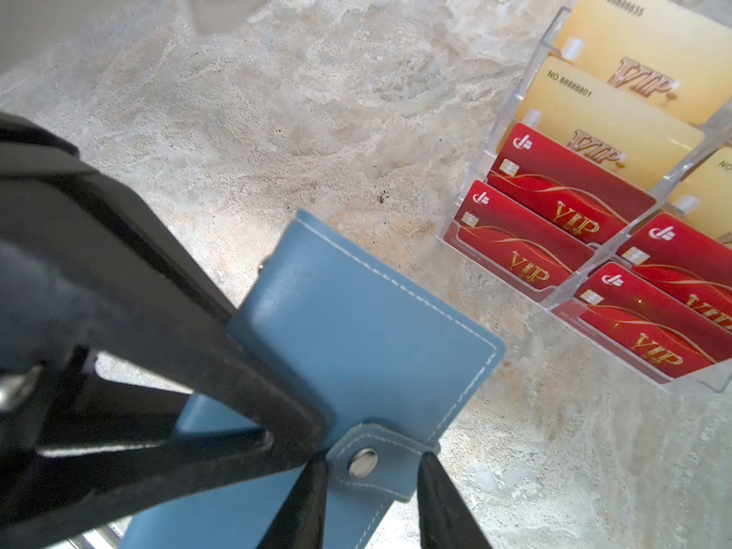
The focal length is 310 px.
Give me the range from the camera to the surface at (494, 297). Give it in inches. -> 9.5 in.
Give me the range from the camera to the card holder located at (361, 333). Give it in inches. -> 3.2 in.
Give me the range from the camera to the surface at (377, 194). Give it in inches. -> 10.6 in.
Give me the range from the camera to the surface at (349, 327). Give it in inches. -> 3.1 in.
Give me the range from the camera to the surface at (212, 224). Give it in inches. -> 11.0 in.
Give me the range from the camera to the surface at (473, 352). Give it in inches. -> 3.6 in.
